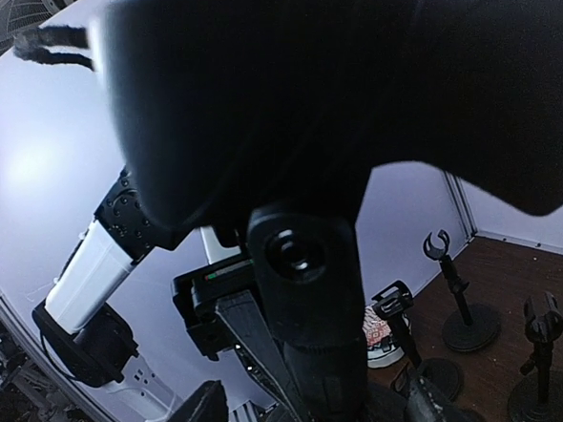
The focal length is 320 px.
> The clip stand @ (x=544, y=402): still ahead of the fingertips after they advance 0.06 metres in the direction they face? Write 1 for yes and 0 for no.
1
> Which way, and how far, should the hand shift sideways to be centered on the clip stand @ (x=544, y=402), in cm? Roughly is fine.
Right 32 centimetres.
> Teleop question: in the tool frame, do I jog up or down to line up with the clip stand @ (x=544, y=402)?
Down.
